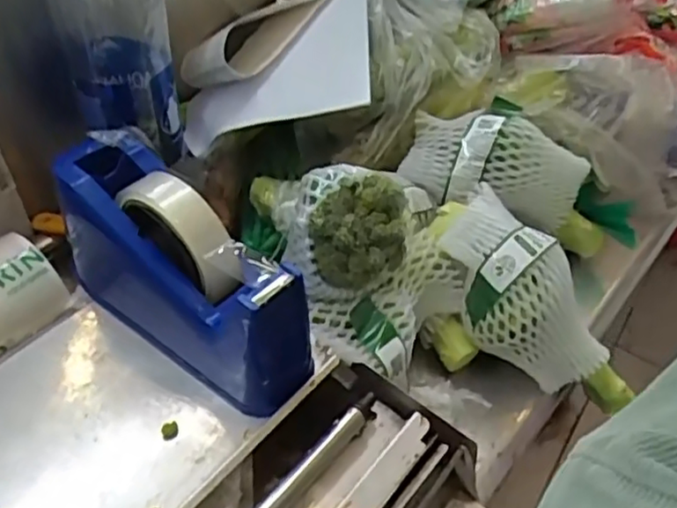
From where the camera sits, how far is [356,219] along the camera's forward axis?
486mm

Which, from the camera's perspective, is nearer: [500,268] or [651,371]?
[500,268]

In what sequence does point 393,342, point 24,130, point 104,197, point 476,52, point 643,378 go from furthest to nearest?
1. point 643,378
2. point 476,52
3. point 24,130
4. point 393,342
5. point 104,197

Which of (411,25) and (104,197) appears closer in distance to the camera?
(104,197)

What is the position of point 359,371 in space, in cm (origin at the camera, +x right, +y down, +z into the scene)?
(1.5, 8.2, 46.2)

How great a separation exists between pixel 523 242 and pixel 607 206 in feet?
0.677

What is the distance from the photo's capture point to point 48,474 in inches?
15.74

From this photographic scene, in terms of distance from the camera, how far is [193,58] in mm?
674

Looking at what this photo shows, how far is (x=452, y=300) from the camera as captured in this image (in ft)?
1.894

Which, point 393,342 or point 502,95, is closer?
point 393,342

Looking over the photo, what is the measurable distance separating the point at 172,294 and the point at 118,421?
91 mm

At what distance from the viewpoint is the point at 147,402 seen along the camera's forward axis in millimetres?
441

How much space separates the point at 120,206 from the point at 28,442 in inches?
6.23

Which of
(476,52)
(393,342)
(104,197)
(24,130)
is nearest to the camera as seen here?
(104,197)

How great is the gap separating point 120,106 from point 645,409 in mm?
442

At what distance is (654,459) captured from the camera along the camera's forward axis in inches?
12.72

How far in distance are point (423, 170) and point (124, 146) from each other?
280 mm

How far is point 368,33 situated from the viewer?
2.084 feet

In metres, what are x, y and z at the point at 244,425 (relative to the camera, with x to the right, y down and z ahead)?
(-0.062, 0.112, 0.433)

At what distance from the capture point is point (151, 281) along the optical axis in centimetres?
43.1

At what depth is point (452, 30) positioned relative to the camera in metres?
0.696

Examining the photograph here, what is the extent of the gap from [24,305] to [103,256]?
0.109m

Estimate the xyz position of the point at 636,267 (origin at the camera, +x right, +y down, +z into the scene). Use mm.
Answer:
(319, 14, 712)
